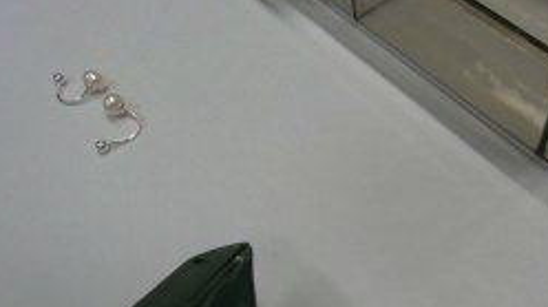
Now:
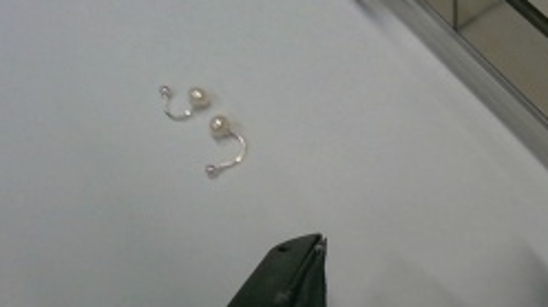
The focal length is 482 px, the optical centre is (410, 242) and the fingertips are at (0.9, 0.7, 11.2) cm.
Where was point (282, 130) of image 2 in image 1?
[181, 108]
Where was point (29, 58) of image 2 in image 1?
out of view
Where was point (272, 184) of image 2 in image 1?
[168, 156]
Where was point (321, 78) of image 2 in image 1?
[224, 63]
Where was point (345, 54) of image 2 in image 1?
[249, 43]
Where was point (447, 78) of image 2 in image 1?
[348, 58]
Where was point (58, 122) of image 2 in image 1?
out of view
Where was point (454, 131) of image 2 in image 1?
[355, 102]
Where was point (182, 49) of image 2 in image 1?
[80, 42]
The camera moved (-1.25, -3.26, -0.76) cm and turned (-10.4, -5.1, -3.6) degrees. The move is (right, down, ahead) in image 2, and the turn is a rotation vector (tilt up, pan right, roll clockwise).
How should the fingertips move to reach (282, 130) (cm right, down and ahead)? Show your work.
In image 1: (181, 108)
Lens distortion: small
Without the rotation = (181, 108) rotated by (10.4, 5.1, 3.6) degrees = (229, 1)
Shift in y = 1 - 130 = -129 px
Pixels from centre = 1 - 242 = -241 px
Depth = (focal length × move down - pixels from centre × move ahead) / shift = (482 × (-3.26) - (-241) × (-0.76)) / (-129) = (-1571.32 - 183.16) / (-129) = -1754.48 / (-129) = 13.6 cm
Right of the camera = (x - centre x) × depth / focal length = (282 - 410) × 13.6 / 482 = -3.6 cm
Down from the camera = (y - centre y) × depth / focal length = (130 - 242) × 13.6 / 482 = -3.2 cm
From the fingertips = (right, down, depth) - fingertips = (-3.6, -3.2, 13.6) - (0.9, 0.7, 11.2) = (-4.5, -3.9, 2.4) cm
Is that point where the fingertips would close? no
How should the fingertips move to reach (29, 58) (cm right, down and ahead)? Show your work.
In image 1: out of view, so can't triangulate
Depth ≈ 14.9 cm
Right of the camera ≈ -11.9 cm
Down from the camera ≈ -5.8 cm
From the fingertips = (right, down, depth) - fingertips = (-11.9, -5.8, 14.9) - (0.9, 0.7, 11.2) = (-12.8, -6.5, 3.7) cm
Is that point where the fingertips would close? no
